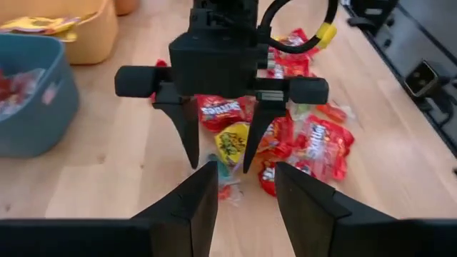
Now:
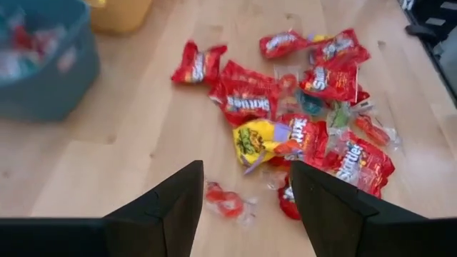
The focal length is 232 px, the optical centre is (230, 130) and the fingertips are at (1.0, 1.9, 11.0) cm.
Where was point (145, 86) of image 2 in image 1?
[124, 107]
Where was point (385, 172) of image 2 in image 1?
[346, 143]
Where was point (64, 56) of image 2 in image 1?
[45, 92]
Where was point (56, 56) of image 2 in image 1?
[38, 94]
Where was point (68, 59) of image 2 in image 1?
[49, 94]
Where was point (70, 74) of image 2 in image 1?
[53, 107]
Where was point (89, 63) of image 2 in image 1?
[69, 95]
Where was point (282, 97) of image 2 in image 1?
[248, 96]
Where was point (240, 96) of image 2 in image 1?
[212, 103]
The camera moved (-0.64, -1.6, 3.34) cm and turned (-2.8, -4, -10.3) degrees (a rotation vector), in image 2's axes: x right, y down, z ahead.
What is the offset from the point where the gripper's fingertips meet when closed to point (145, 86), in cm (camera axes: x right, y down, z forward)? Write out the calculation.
Match in image 1: (124, 107)
Lens distortion: small
With the camera's turn undone = (124, 107) rotated by (2.8, 4, 10.3) degrees = (149, 80)
Parallax in y = 80 - 86 = -6 px, too small to triangulate
Estimated depth ≈ 30.6 cm
Right of the camera = (x - centre x) · depth / focal length = (145 - 230) · 30.6 / 232 = -11.2 cm
Down from the camera = (y - centre y) · depth / focal length = (86 - 130) · 30.6 / 232 = -5.8 cm
From the fingertips = (right, down, depth) - fingertips = (-11.2, -5.8, 30.6) - (1.0, 1.9, 11.0) = (-12.2, -7.7, 19.6) cm
Would the fingertips close on that exact spot? no
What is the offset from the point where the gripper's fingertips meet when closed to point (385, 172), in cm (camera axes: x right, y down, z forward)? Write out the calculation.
Match in image 1: (346, 143)
Lens distortion: small
With the camera's turn undone = (346, 143) rotated by (2.8, 4, 10.3) degrees = (363, 155)
Parallax in x = 363 - 385 = -22 px
Pixels from centre = 363 - 230 = 133 px
Depth = (focal length · move right - pixels from centre · move ahead) / parallax = (232 · (-0.64) - 133 · 3.34) / (-22) = (-148.48 - 444.22) / (-22) = -592.7 / (-22) = 26.9 cm
Right of the camera ≈ 18.2 cm
Down from the camera ≈ 4.9 cm
From the fingertips = (right, down, depth) - fingertips = (18.2, 4.9, 26.9) - (1.0, 1.9, 11.0) = (17.2, 3.0, 15.9) cm
Would the fingertips close on that exact spot? no
